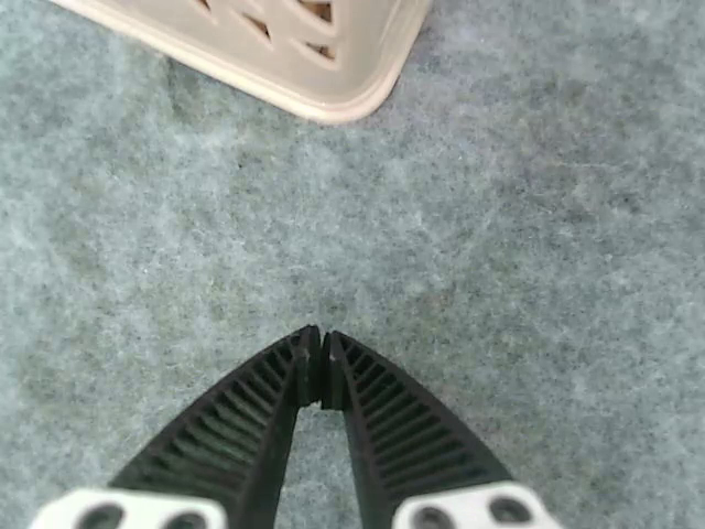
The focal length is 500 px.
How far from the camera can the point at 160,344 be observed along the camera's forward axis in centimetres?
13.7

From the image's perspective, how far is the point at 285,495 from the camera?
13.2 centimetres

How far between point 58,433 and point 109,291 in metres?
0.04

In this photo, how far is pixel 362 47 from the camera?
11.9 centimetres

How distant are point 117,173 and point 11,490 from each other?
0.09 metres

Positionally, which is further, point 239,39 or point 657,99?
point 657,99

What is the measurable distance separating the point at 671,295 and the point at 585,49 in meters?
0.08

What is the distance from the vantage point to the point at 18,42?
0.15 metres

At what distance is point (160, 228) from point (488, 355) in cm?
9.9

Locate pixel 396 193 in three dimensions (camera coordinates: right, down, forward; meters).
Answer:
(0.009, -0.021, 0.143)

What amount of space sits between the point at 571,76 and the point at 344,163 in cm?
7.3

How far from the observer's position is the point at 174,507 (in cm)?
7.1

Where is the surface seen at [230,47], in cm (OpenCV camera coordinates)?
(-3.5, -5.8, 13.3)

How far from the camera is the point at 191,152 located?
0.14 meters

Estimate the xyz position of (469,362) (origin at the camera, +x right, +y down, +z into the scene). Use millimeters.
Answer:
(29, 27, 137)

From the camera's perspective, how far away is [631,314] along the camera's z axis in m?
0.14

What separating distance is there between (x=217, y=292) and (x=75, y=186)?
0.05m

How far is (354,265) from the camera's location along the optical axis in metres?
0.14

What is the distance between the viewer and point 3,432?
0.13 meters
